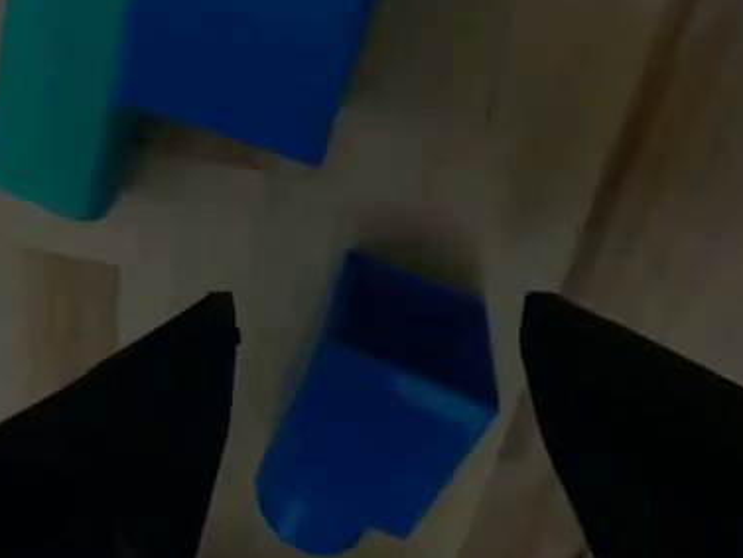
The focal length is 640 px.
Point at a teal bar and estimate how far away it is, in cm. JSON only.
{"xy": [62, 52], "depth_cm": 9.7}
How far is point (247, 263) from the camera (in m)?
0.130
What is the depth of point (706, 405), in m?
0.067
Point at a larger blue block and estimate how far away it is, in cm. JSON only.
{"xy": [259, 0], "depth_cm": 7.7}
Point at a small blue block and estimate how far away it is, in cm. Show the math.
Pixel: (375, 407)
Opposite edges: (298, 386), (466, 454)
Apparent span = sqrt((466 - 298)^2 + (454 - 386)^2) = 181 px
Real span: about 3.0 cm
Distance from the camera = focal length * real span / apparent span = 640 * 3.0 / 181 = 10.6 cm
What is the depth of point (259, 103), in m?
0.081
